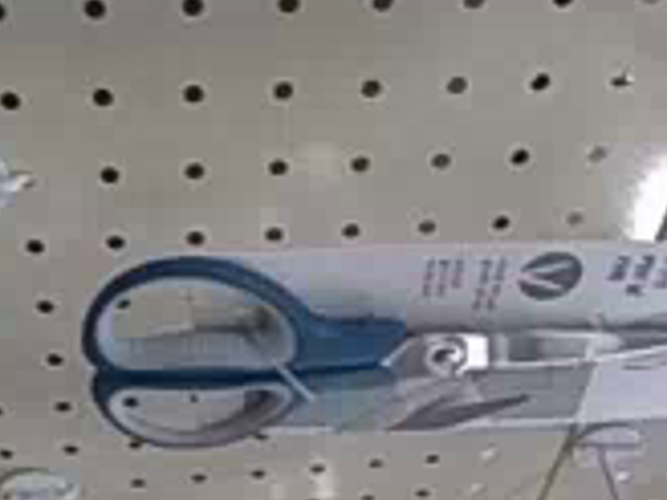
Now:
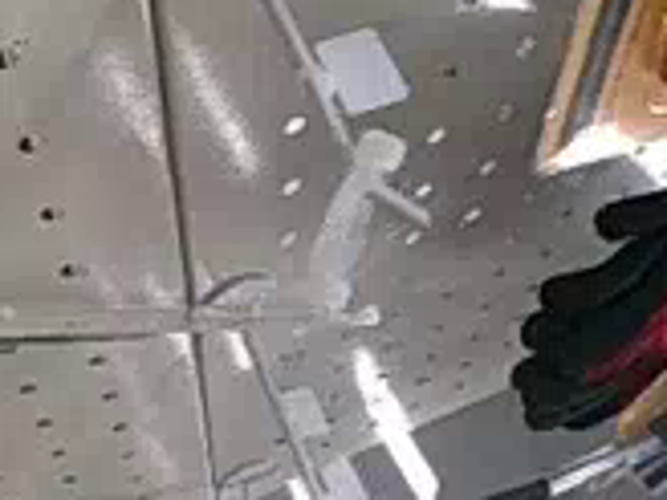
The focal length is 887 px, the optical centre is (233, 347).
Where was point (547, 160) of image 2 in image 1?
out of view
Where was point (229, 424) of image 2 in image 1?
out of view
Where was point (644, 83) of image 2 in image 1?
out of view
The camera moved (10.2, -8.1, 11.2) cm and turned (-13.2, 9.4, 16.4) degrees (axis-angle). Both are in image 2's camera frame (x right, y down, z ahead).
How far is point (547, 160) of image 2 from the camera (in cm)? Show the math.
In image 1: out of view, so can't triangulate
Depth ≈ 19.6 cm
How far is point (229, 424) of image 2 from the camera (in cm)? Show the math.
In image 1: out of view, so can't triangulate
Depth ≈ 43.7 cm
